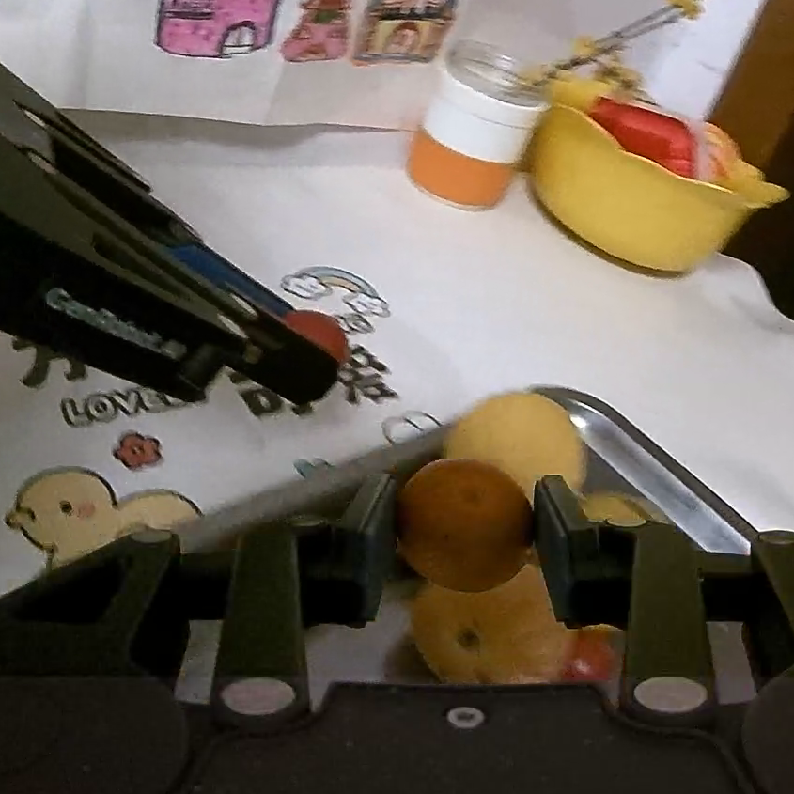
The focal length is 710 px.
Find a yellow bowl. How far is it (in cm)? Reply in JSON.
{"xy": [632, 209], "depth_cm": 48.4}
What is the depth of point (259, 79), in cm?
40.0
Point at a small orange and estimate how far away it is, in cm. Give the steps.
Pixel: (465, 522)
Edges: (465, 459), (465, 591)
Span in the image = 591 - 459 = 132 px
True span ≈ 2.7 cm
Depth = focal length · true span / span in the image = 710 · 2.7 / 132 = 14.5 cm
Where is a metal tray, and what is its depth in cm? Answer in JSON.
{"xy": [627, 459], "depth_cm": 33.8}
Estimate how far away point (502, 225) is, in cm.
51.6
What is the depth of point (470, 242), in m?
0.476
